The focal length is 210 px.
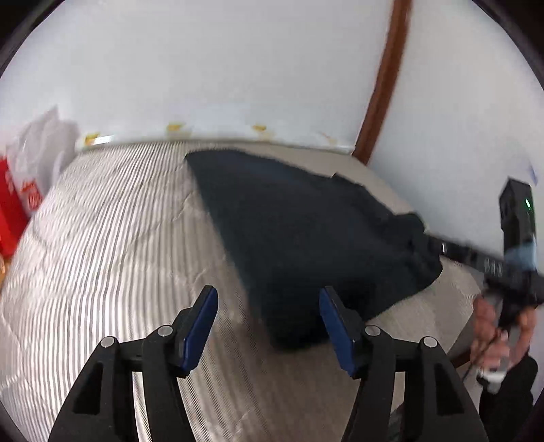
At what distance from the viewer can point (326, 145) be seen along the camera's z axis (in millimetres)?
616

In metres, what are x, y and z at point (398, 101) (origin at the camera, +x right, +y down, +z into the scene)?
(0.464, -0.477, 0.531)

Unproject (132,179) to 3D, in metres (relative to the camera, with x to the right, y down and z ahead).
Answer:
(-0.246, -0.100, 0.310)

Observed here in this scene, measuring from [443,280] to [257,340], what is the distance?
34.5 cm

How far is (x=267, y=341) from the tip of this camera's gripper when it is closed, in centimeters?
7.2

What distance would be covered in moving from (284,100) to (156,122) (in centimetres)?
37.1

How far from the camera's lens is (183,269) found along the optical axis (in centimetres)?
20.8

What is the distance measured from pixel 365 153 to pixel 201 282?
789mm

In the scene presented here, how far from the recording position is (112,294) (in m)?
0.161

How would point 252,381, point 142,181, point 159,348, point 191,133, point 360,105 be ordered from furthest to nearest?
1. point 360,105
2. point 191,133
3. point 142,181
4. point 252,381
5. point 159,348

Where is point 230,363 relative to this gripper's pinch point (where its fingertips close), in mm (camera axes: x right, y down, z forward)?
(-32, 72, 17)

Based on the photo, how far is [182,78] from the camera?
39.2 cm

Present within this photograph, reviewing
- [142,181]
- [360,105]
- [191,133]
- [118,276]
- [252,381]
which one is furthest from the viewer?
[360,105]

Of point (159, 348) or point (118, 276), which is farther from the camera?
point (118, 276)

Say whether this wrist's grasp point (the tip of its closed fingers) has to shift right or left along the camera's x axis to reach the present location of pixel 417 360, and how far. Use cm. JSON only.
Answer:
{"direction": "right", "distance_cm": 5.6}

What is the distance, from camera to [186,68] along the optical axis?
377 mm

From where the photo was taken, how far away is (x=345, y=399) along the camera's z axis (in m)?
0.133

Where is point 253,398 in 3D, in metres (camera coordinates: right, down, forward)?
(-0.012, 0.130, 0.129)

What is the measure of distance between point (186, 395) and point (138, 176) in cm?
35.1

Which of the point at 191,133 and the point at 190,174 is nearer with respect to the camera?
the point at 190,174

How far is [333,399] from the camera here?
0.134 m

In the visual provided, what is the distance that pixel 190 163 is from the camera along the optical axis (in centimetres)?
34.8

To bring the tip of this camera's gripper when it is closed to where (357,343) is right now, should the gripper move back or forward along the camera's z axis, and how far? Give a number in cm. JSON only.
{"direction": "back", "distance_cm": 6.5}

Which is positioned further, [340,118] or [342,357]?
[340,118]

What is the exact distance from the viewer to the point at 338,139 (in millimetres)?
663

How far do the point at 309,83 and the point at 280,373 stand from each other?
698mm

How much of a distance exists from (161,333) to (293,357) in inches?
5.25
